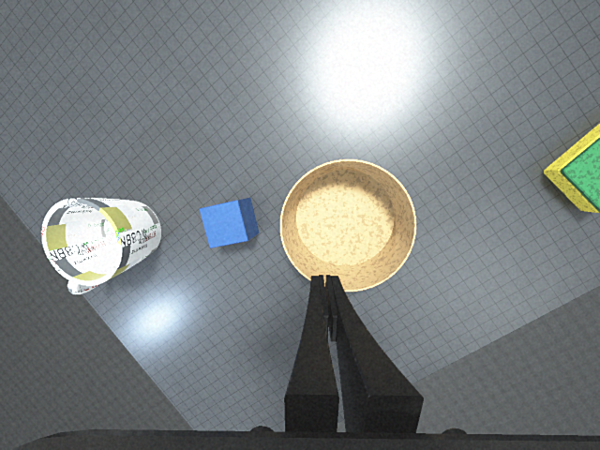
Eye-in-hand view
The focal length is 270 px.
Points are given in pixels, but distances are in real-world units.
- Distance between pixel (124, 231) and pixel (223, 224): 9.5 centimetres
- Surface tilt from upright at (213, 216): 90 deg
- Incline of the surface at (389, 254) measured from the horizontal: 83 deg
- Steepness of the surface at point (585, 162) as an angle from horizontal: 0 deg
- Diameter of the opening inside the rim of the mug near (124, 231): 7.9 centimetres
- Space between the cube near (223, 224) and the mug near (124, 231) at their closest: 7.1 centimetres
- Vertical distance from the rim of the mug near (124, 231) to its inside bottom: 6.3 centimetres
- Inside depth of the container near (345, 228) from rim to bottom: 5.5 centimetres
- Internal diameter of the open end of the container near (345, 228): 11.7 centimetres
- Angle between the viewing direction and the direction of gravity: 12 deg
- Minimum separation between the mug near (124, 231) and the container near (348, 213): 15.3 centimetres
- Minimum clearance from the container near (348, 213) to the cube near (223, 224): 3.9 centimetres
